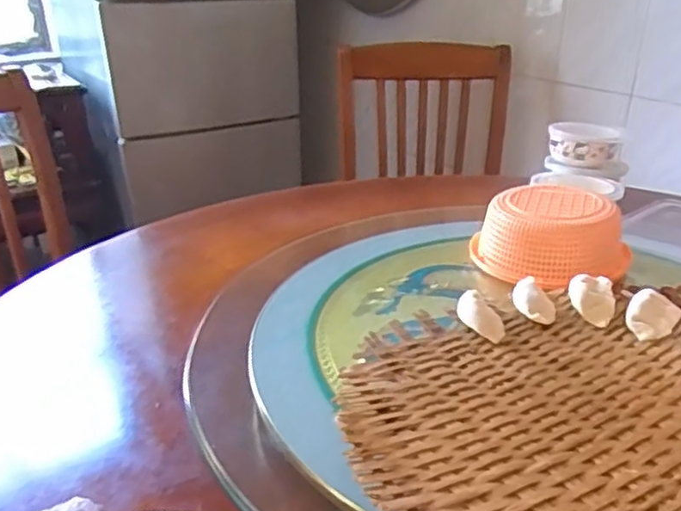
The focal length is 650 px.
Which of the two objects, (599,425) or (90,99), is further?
(90,99)

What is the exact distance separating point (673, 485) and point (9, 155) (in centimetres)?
192.3

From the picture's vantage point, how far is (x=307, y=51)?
6.651ft

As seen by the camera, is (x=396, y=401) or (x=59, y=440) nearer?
(x=396, y=401)

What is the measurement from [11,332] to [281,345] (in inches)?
14.22

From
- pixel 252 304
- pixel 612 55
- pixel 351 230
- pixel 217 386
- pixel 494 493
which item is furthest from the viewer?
pixel 612 55

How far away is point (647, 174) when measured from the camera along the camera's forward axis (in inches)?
56.70

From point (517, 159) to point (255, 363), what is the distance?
1.26 metres

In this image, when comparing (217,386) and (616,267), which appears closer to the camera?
(217,386)

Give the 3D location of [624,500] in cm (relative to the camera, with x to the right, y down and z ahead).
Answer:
(17.7, 15.2, 38.4)

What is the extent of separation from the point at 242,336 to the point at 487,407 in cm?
23.7

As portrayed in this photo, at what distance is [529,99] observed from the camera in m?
1.64

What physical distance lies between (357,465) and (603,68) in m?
1.38

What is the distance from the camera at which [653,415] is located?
468mm

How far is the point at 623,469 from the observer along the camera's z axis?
1.355 ft

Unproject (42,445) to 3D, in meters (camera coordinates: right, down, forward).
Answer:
(-0.378, 0.242, 0.817)

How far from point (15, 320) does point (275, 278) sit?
31.1cm

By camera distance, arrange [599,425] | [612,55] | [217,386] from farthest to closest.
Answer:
[612,55]
[217,386]
[599,425]

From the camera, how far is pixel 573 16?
5.041ft

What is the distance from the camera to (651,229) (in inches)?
31.43

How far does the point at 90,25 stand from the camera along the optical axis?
1707 mm

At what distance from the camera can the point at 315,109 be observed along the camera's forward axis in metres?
2.09

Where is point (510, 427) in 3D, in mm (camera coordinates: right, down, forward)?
(121, 122, 448)
